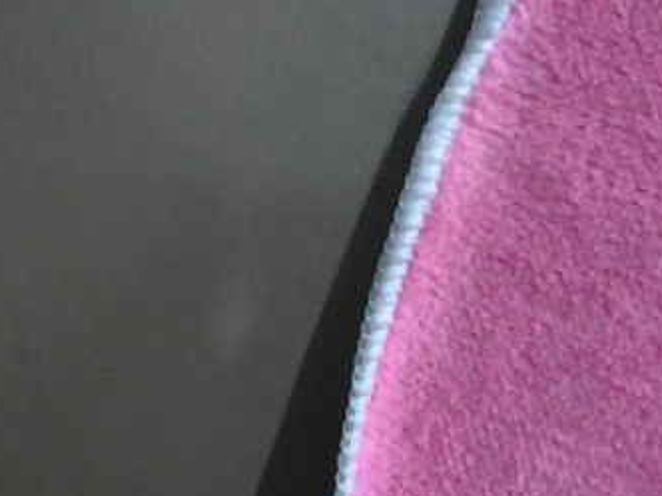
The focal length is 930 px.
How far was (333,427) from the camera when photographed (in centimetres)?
17.4

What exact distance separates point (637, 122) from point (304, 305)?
71 mm

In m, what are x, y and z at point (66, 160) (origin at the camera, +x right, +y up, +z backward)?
(-0.046, 0.015, -0.157)

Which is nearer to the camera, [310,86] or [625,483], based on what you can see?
[310,86]

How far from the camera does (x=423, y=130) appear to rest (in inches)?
6.63

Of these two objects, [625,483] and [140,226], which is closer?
[140,226]

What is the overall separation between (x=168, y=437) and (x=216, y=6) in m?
0.077

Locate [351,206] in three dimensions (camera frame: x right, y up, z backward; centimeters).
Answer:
(0.4, 0.8, -16.8)

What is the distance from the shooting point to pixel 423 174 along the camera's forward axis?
169 mm

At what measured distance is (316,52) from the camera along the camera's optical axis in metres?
0.162

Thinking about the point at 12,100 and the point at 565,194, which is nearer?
the point at 12,100

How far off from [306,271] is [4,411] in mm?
59

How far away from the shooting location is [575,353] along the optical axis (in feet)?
0.591

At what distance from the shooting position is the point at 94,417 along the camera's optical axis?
6.51 inches

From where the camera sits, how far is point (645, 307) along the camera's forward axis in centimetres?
18.1

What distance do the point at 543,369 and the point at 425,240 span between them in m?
0.034

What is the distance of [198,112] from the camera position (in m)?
0.160

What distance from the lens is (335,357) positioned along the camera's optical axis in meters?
0.172

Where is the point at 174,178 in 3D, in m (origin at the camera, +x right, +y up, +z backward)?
(-0.027, 0.012, -0.161)

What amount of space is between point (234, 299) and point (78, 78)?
0.156ft

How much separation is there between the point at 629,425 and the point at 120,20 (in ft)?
0.399
